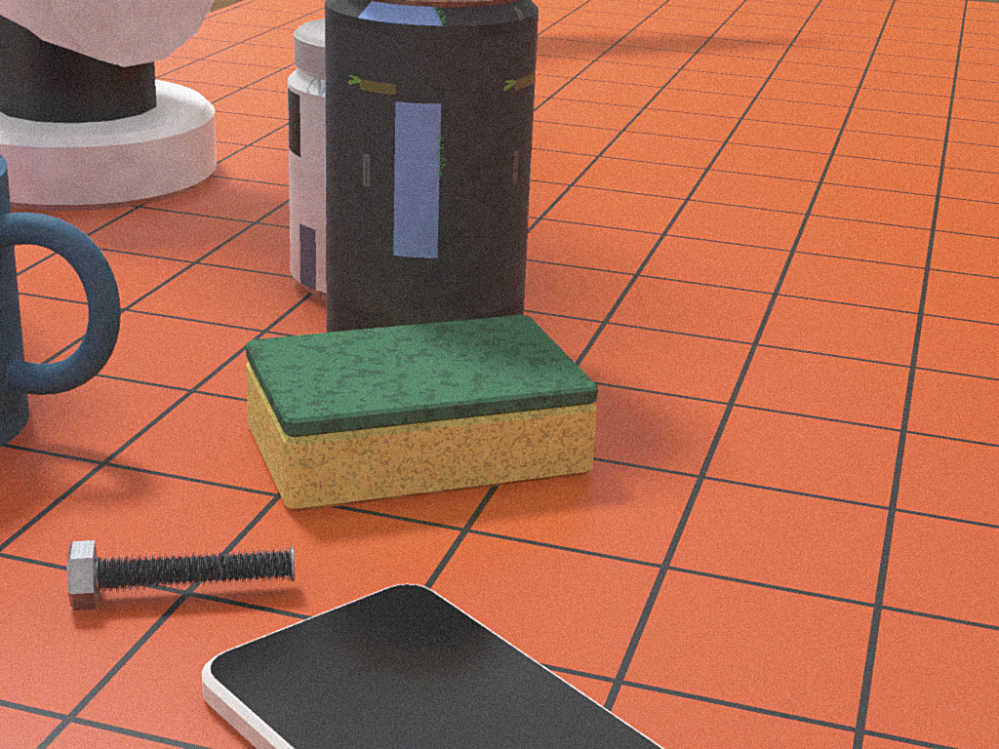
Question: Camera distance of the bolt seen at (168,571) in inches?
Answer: Approx. 16.1 inches

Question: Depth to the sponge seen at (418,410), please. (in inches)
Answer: Approx. 18.0 inches

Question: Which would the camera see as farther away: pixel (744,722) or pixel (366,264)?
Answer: Pixel (366,264)

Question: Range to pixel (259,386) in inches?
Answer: Approx. 19.1 inches

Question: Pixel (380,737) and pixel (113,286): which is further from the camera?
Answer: Pixel (113,286)

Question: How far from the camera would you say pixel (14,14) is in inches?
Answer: Approx. 27.5 inches

